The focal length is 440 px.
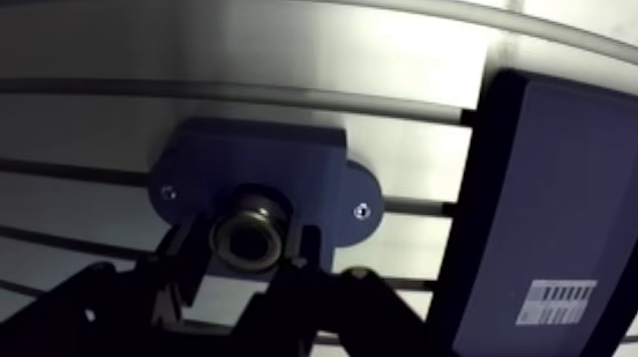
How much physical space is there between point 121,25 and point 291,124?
9.6cm

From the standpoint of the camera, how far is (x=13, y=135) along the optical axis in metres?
0.213

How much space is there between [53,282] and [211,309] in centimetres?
11.7

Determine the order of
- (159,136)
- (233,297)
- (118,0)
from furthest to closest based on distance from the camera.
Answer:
(233,297)
(159,136)
(118,0)

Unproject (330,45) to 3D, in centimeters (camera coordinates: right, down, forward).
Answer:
(0.5, -5.9, 19.1)

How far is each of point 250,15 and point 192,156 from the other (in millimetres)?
68

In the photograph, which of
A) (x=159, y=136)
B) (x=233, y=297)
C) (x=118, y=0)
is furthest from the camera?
(x=233, y=297)

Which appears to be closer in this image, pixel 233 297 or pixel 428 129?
pixel 428 129

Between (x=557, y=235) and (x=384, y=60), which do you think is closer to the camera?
(x=384, y=60)

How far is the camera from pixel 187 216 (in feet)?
0.613

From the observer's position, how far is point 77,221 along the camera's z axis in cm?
23.5

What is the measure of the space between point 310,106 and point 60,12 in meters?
0.139

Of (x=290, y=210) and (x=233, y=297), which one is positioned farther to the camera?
(x=233, y=297)

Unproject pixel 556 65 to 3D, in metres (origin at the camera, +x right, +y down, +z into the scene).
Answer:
(0.115, -0.056, 0.188)

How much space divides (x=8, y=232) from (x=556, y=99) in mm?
340

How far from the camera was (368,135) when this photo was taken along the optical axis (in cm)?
20.8

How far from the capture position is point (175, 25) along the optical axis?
0.618 ft

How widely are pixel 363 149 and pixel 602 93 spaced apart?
0.397 ft

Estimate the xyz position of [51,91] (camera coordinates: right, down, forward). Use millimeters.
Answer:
(-146, -48, 206)

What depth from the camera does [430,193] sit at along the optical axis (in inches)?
8.61

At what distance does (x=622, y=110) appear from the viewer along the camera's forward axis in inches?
7.44

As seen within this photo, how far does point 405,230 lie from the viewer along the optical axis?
0.750 ft

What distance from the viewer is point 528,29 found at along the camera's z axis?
0.187 m
